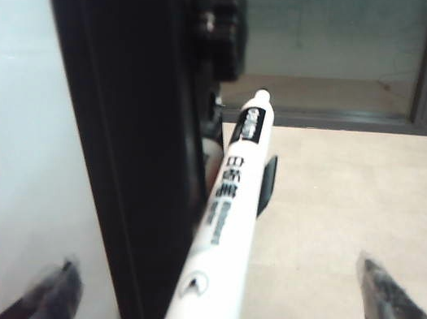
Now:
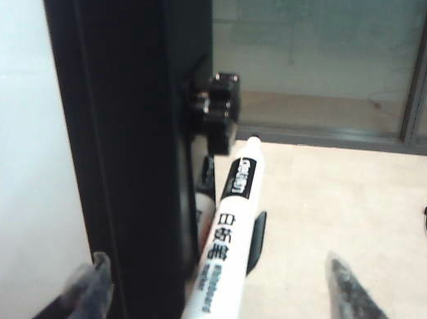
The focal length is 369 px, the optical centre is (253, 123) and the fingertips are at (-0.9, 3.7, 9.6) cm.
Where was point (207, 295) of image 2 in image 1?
[215, 229]
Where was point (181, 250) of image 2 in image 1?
[188, 190]
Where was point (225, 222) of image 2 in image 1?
[234, 163]
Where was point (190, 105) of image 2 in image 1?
[193, 27]
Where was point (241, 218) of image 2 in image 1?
[250, 161]
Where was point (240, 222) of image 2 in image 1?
[249, 164]
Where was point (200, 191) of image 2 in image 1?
[207, 137]
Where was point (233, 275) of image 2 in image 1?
[243, 213]
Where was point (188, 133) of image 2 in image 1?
[191, 62]
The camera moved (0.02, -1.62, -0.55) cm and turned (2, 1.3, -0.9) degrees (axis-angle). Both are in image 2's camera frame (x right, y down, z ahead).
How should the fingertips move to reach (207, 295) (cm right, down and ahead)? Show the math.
Same point in image 1: (215, 229)
Lens distortion: small
Without the rotation = (215, 229) rotated by (-2, -1.3, 0.9) degrees = (204, 243)
Parallax in y = 243 - 295 = -52 px
Pixels from centre = 243 - 123 = 120 px
Depth = (focal length × move down - pixels from centre × move ahead) / parallax = (369 × (-1.62) - 120 × (-0.55)) / (-52) = (-597.78 - (-66)) / (-52) = -531.78 / (-52) = 10.2 cm
Right of the camera = (x - centre x) × depth / focal length = (207 - 253) × 10.2 / 369 = -1.3 cm
Down from the camera = (y - centre y) × depth / focal length = (295 - 123) × 10.2 / 369 = 4.8 cm
From the fingertips = (right, down, depth) - fingertips = (-1.3, 4.8, 10.2) - (-0.9, 3.7, 9.6) = (-0.4, 1.1, 0.6) cm
Between the fingers? maybe
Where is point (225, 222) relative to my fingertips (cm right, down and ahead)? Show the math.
Same point in image 1: (234, 163)
Lens distortion: small
Without the rotation = (234, 163) rotated by (-2, -1.3, 0.9) degrees = (225, 176)
Parallax in y = 176 - 222 = -46 px
Pixels from centre = 176 - 123 = 53 px
Depth = (focal length × move down - pixels from centre × move ahead) / parallax = (369 × (-1.62) - 53 × (-0.55)) / (-46) = (-597.78 - (-29.15)) / (-46) = -568.63 / (-46) = 12.4 cm
Right of the camera = (x - centre x) × depth / focal length = (225 - 253) × 12.4 / 369 = -0.9 cm
Down from the camera = (y - centre y) × depth / focal length = (222 - 123) × 12.4 / 369 = 3.3 cm
From the fingertips = (right, down, depth) - fingertips = (-0.9, 3.3, 12.4) - (-0.9, 3.7, 9.6) = (0.0, -0.4, 2.8) cm
Between the fingers? no
